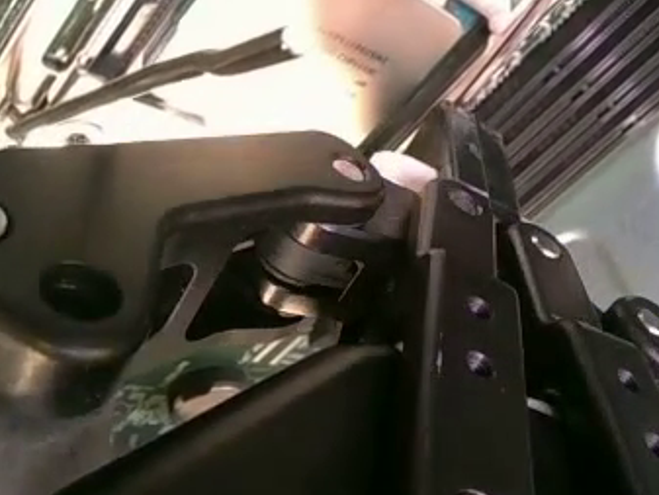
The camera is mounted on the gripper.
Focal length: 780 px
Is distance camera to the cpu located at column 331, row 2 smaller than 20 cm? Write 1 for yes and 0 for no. 1
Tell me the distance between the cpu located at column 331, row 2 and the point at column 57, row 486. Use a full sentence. The cpu located at column 331, row 2 and the point at column 57, row 486 sit about 8.0 cm from each other.
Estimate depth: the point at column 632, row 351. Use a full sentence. From the lens, the point at column 632, row 351 is about 9.4 cm away.
